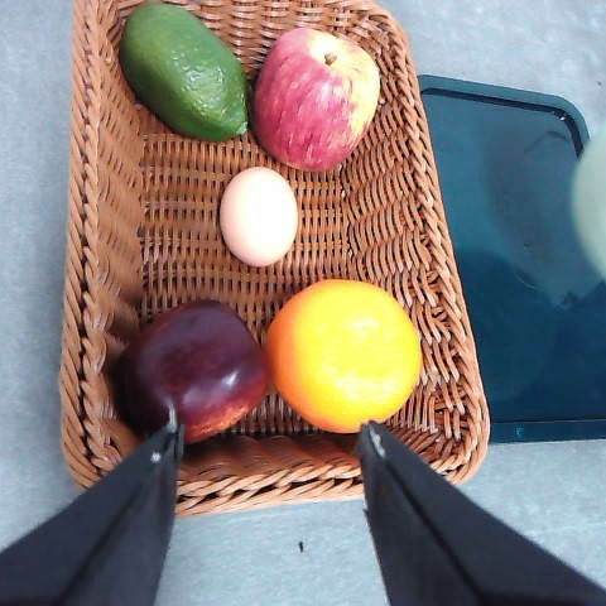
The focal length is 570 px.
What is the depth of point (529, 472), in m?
0.35
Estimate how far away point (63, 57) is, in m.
0.36
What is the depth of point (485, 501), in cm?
33.9
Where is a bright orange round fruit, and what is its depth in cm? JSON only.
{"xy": [344, 350], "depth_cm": 26.5}
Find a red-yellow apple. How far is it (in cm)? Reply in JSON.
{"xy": [316, 97], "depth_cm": 30.6}
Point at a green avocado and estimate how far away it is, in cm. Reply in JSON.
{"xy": [183, 72], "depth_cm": 30.8}
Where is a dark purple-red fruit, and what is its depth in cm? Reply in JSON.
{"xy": [195, 362], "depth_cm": 24.4}
